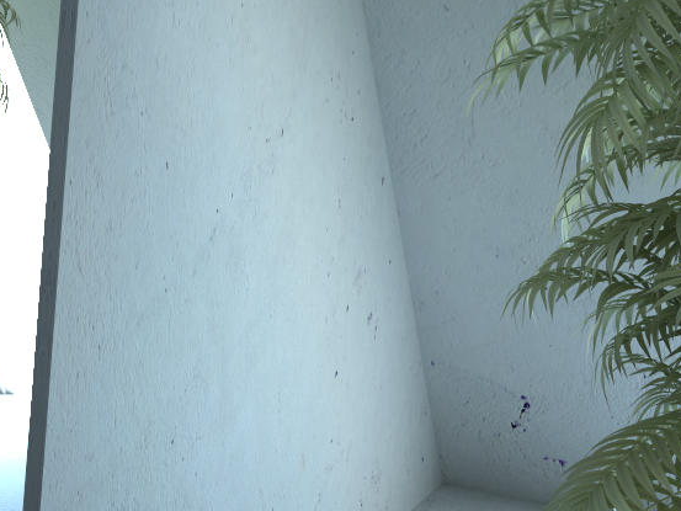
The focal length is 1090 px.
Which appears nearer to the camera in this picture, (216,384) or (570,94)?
(216,384)

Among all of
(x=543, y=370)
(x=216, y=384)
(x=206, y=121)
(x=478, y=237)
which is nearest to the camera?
(x=206, y=121)

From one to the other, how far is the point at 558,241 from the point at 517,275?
0.18 meters

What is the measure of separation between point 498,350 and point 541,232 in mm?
505

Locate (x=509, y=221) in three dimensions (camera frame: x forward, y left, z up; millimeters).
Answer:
(2937, -454, 93)

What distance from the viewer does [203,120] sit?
2.01m

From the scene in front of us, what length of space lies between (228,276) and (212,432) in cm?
31

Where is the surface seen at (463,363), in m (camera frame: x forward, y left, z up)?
(3.38, -0.38, -0.33)

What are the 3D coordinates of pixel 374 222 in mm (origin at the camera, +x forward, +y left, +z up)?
(2909, -92, 89)

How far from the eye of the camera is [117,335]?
184 centimetres

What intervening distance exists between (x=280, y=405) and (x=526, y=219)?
88 cm

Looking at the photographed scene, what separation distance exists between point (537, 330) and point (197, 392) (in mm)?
1349

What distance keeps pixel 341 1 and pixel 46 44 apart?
1076 mm

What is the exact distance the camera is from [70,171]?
166cm

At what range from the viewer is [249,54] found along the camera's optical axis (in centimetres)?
214

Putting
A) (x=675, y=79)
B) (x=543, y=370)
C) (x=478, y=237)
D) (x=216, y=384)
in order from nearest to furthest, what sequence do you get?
(x=675, y=79)
(x=216, y=384)
(x=478, y=237)
(x=543, y=370)

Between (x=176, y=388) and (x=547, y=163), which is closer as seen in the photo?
(x=176, y=388)

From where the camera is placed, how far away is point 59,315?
66.2 inches

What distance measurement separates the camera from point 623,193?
2.74 metres

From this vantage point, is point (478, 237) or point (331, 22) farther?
point (478, 237)

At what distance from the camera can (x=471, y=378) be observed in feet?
11.2

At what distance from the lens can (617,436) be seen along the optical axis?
1.44 metres

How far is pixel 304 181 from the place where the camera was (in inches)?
96.9
